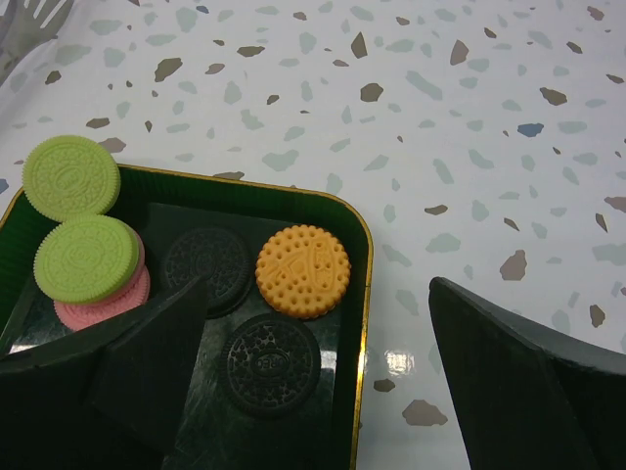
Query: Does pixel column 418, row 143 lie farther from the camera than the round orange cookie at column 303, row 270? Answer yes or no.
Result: Yes.
